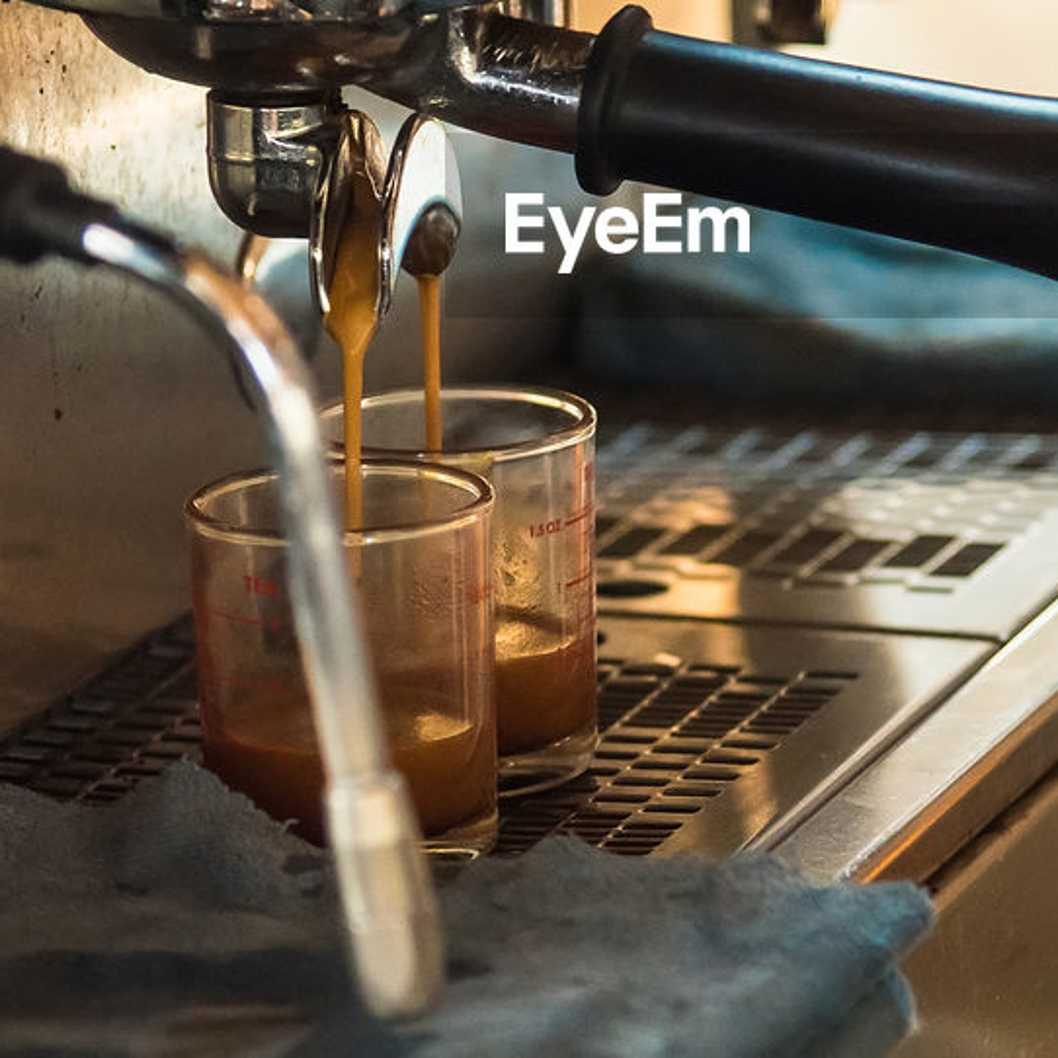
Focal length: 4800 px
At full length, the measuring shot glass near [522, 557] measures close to 7.2 centimetres.
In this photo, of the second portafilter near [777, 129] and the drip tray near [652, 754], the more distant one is the drip tray.
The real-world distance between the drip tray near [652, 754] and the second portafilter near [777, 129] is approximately 16.0 centimetres.
